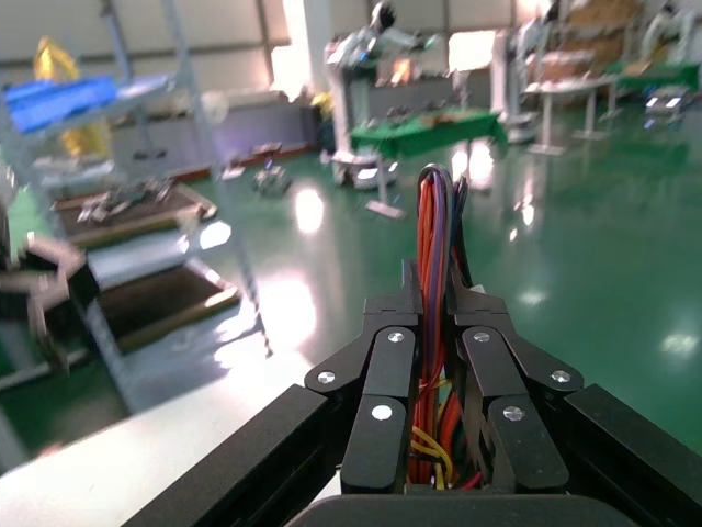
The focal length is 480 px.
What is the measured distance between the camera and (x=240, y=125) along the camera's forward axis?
5.489 metres

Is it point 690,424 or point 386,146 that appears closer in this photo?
point 690,424

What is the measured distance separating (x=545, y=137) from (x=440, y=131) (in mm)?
2204

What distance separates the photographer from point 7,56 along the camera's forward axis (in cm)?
491.4

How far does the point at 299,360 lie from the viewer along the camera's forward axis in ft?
3.462

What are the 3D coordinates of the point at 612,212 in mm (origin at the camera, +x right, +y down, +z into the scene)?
(1851, -363, 3210)

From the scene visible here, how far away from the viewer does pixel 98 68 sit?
522.8 cm

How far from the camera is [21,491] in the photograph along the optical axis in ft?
2.766

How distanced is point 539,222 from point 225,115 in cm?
367.0

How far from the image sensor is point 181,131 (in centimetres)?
523.3

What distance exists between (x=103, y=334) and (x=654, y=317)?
7.290 ft

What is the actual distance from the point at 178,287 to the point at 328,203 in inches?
87.57

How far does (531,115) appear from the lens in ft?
17.368

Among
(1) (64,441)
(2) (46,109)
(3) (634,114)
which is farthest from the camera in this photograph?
(3) (634,114)

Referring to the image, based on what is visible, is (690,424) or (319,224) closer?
(690,424)

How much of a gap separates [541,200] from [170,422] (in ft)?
10.928

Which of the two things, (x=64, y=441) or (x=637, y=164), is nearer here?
(x=64, y=441)

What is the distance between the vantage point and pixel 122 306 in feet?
6.126

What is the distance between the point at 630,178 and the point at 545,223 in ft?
4.026

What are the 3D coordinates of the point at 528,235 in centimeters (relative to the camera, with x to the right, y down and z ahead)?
(118.2, -18.7, 308.7)

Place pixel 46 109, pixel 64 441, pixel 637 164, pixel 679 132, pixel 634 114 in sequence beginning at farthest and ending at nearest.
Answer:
pixel 634 114 → pixel 679 132 → pixel 637 164 → pixel 64 441 → pixel 46 109

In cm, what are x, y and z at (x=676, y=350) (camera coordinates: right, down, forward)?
(137.0, 36.8, 187.3)

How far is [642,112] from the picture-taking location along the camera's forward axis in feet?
19.330
